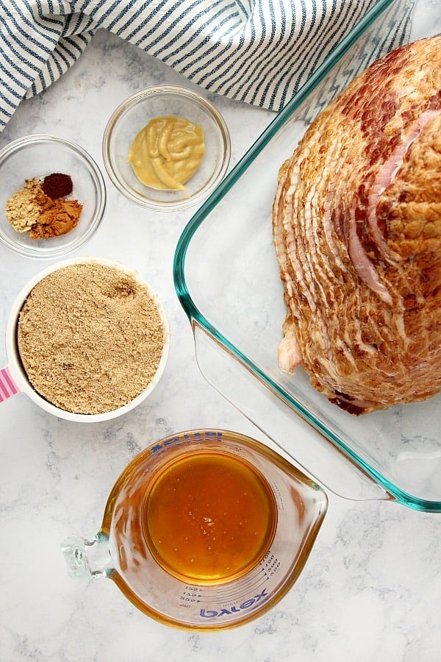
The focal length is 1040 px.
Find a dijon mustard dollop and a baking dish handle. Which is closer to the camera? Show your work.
Dijon mustard dollop: at (167, 152), depth ≈ 62.6 cm
Baking dish handle: at (282, 423), depth ≈ 56.5 cm
Depths: 56.5 < 62.6
Closer: baking dish handle
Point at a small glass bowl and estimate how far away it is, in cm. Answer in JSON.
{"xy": [142, 118], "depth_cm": 63.5}
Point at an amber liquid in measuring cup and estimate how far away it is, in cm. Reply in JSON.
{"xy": [209, 517], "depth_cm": 59.4}
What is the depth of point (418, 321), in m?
0.498
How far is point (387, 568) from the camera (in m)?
0.637
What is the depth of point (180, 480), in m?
0.602
